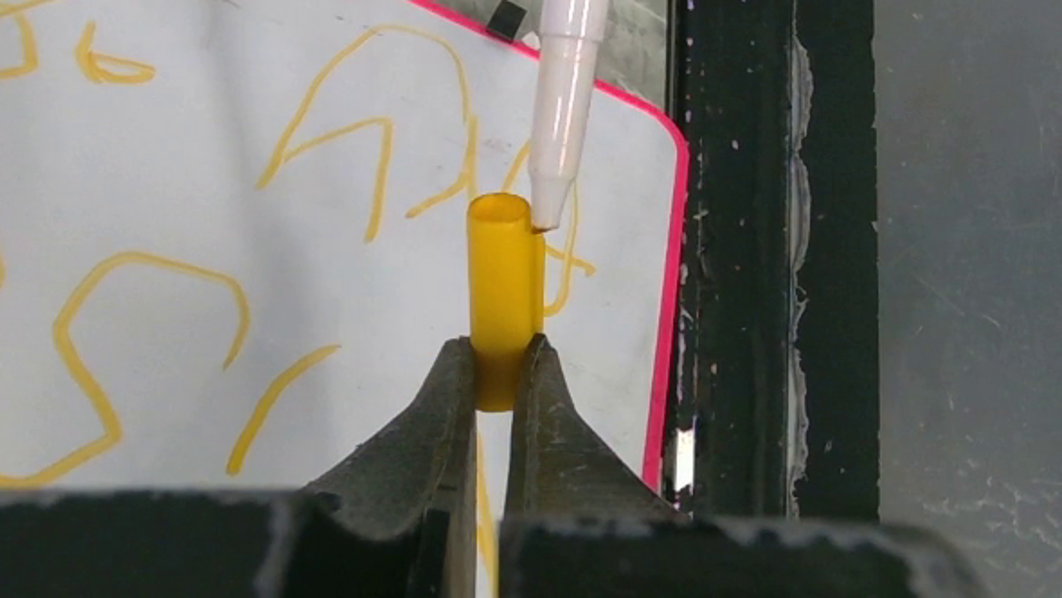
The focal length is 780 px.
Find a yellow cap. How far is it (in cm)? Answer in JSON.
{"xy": [504, 299], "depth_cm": 13.2}
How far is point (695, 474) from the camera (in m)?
0.389
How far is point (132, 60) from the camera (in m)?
0.265
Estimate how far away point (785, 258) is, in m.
0.411
